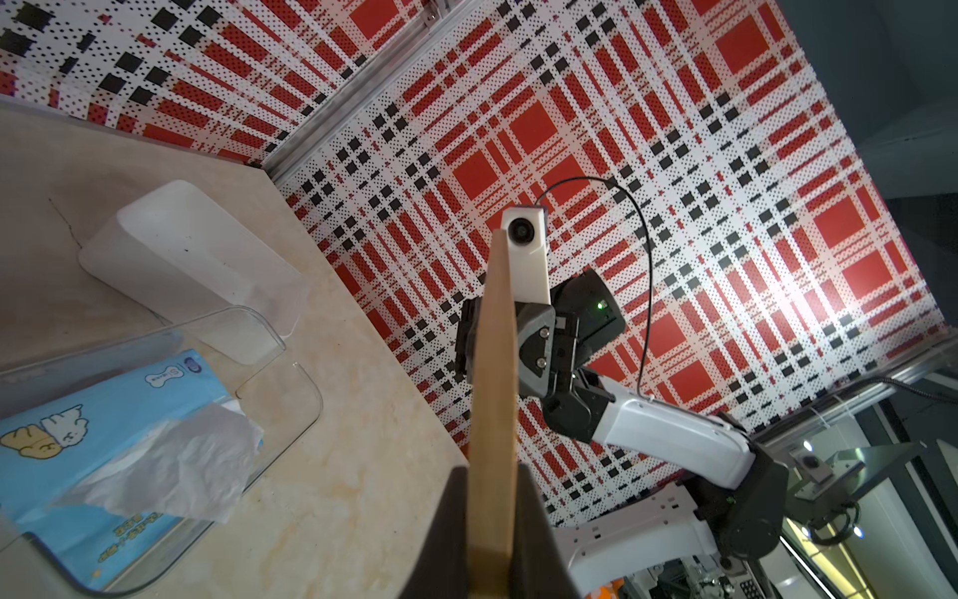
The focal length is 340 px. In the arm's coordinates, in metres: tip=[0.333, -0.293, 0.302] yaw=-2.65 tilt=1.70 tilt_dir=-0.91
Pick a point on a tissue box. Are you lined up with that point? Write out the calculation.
Tissue box: pixel (115, 539)
Spot straight below the gripper: below the picture
Gap right in the picture ≈ -0.047 m
Gap up in the picture ≈ 0.071 m
Picture right, in the arm's axes = (cos(yaw), sin(yaw)) = (cos(-2.65), sin(-2.65)) = (-0.882, -0.472)
Picture up, in the arm's axes = (-sin(yaw), cos(yaw)) = (0.472, -0.882)
Move = gap right × picture right + gap up × picture up = -0.047 × (-0.882, -0.472) + 0.071 × (0.472, -0.882) = (0.075, -0.040) m
Target = tip + move = (0.333, -0.293) + (0.075, -0.040) = (0.408, -0.333) m
Distance to move = √(0.075² + (-0.040)²) = 0.085 m
Lined up (within 0.02 m)? 0.085 ≥ 0.02, so no
